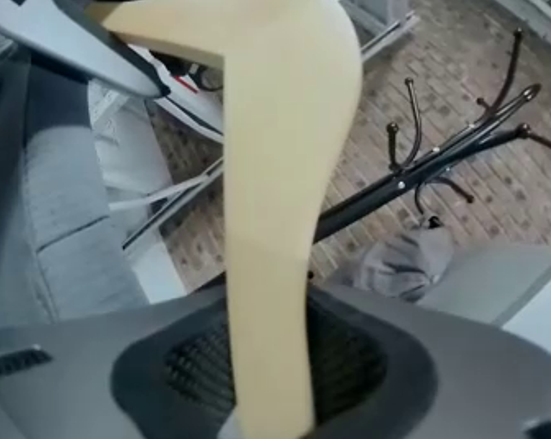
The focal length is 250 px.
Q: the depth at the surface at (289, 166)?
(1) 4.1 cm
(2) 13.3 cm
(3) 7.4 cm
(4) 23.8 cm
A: (3) 7.4 cm
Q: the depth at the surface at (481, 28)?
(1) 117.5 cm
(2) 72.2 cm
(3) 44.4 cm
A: (2) 72.2 cm
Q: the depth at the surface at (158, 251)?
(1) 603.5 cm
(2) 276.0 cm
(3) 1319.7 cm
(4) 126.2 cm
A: (4) 126.2 cm
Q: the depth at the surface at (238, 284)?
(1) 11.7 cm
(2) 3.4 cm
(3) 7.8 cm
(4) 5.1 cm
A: (3) 7.8 cm
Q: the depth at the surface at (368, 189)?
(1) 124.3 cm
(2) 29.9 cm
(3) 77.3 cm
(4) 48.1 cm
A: (4) 48.1 cm
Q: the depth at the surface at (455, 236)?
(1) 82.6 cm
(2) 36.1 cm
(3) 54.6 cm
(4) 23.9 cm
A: (1) 82.6 cm
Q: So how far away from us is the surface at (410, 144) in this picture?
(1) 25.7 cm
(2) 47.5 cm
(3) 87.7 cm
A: (3) 87.7 cm
